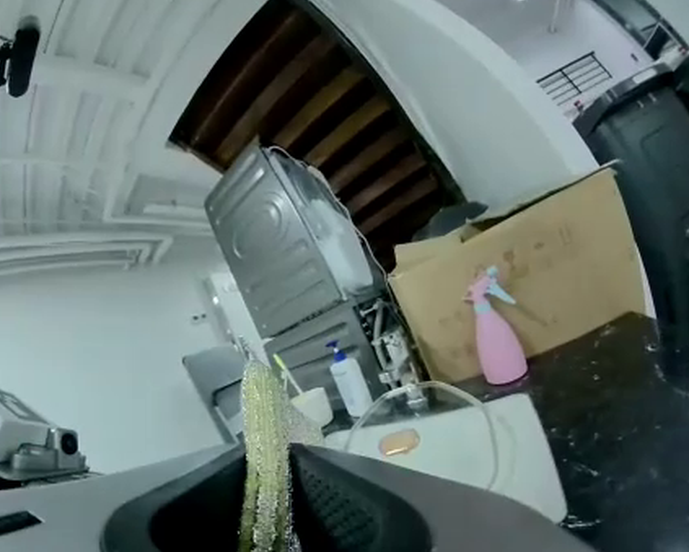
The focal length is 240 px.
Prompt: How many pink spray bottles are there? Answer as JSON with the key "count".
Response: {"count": 1}

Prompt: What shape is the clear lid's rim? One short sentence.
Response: The clear lid's rim is round.

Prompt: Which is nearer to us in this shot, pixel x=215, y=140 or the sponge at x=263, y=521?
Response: sponge at x=263, y=521

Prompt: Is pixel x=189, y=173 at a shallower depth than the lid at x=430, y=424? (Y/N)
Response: N

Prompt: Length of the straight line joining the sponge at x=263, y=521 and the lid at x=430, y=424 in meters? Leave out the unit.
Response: 0.483

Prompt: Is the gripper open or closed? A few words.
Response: Closed on a scrubber

